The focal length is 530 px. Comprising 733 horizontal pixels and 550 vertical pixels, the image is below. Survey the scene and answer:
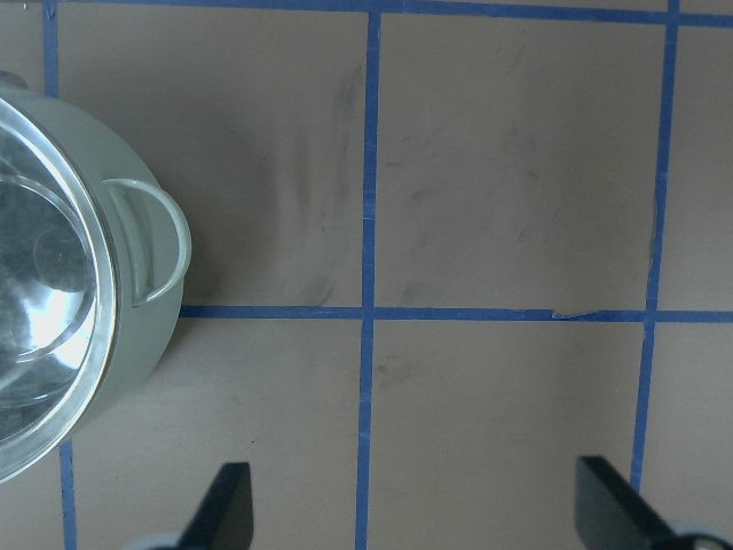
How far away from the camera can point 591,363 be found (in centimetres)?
44.3

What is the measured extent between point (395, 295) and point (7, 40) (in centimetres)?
35.0

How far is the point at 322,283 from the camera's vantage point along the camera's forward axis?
1.391 feet

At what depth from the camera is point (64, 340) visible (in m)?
0.38

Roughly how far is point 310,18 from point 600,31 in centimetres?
22.5

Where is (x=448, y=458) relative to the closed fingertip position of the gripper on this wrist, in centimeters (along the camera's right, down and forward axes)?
(5.2, 9.8, 28.6)

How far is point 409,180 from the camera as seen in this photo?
418 mm

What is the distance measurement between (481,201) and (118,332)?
27.7 cm

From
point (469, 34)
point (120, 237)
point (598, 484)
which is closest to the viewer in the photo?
point (598, 484)

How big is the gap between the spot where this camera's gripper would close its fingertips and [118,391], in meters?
0.24

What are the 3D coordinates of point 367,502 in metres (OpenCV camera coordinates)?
(-0.005, 0.195, 0.447)

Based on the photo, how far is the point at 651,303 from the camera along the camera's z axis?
0.44 meters

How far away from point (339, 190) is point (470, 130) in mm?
113

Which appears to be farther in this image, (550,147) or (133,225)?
(550,147)

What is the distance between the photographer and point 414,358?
435mm

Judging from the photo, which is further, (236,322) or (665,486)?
(665,486)

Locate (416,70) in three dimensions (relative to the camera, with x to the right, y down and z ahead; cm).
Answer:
(3.3, -15.5, 40.8)

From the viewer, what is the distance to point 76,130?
0.32m

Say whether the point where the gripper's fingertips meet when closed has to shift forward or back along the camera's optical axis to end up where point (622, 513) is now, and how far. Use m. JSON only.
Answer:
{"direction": "back", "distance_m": 0.040}

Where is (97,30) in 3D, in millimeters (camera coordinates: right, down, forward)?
(-206, -180, 393)

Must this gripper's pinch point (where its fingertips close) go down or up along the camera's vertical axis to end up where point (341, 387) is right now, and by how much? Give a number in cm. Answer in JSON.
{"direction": "down", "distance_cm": 3.5}

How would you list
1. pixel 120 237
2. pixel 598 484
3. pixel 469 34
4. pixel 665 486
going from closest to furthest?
1. pixel 598 484
2. pixel 120 237
3. pixel 469 34
4. pixel 665 486

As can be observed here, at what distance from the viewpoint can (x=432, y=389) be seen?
438 millimetres

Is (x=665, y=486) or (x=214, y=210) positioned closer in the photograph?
(x=214, y=210)

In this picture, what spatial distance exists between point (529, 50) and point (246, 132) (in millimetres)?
228

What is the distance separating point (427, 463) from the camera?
44.6 centimetres

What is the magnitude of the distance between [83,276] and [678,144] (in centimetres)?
46.9
